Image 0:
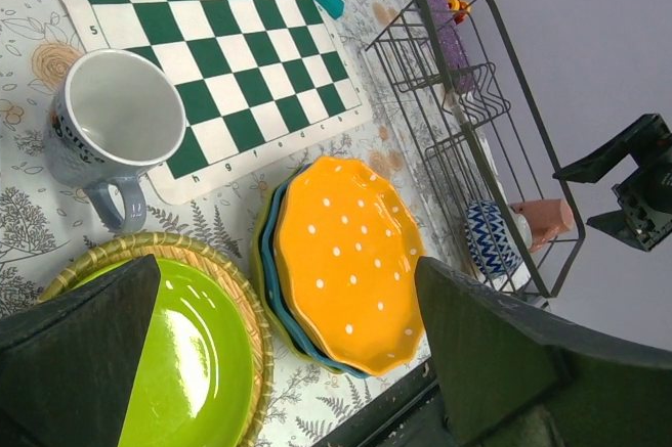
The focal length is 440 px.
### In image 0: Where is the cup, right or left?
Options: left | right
left

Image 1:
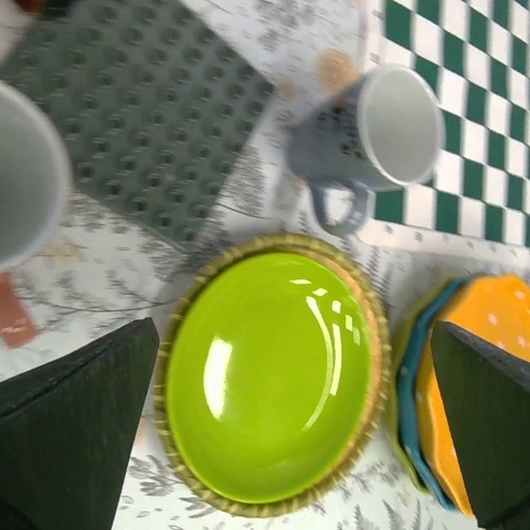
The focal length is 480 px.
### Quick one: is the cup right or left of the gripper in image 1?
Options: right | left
right

